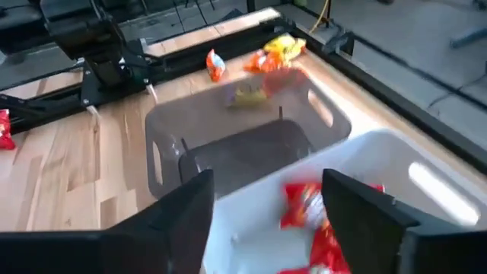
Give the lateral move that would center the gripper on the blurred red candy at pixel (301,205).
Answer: right: 1.5 inches
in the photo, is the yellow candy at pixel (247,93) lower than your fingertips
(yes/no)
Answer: no
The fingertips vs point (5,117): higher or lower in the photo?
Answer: lower
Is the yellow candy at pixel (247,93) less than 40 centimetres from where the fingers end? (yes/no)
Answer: yes
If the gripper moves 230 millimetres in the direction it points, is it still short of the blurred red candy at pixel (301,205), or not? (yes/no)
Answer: no
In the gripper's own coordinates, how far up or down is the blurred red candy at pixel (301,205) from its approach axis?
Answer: down: 3.2 inches
